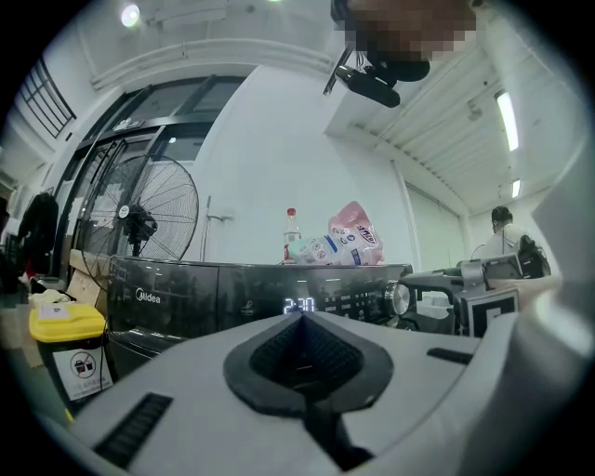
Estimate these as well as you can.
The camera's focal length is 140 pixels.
hey which is further back, the bottle near (291, 233) or the lit display near (299, 305)
The bottle.
Of the two, the spot at (363, 132) and the pink bag near (359, 231), which one is farther back?
The spot at (363, 132).
Give me the depth of the spot at (334, 112).
~44.1 in.
Which of these is closer to the viewer: the spot at (404, 242) or the spot at (338, 239)?
The spot at (338, 239).
Range to the spot at (309, 195)?
~43.7 in.
